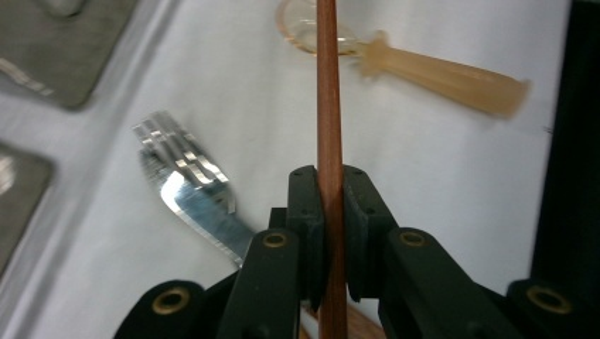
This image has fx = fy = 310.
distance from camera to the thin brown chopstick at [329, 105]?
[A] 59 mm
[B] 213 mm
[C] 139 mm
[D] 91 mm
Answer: [D]
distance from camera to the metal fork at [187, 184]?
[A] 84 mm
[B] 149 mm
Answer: [B]
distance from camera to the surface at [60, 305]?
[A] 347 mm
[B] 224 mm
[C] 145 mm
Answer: [C]
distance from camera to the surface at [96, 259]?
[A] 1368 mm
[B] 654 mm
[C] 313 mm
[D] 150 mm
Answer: [D]
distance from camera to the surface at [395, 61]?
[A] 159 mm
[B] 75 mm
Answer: [A]
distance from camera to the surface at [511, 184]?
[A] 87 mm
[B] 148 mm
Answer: [B]
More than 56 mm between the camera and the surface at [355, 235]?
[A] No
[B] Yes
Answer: [B]
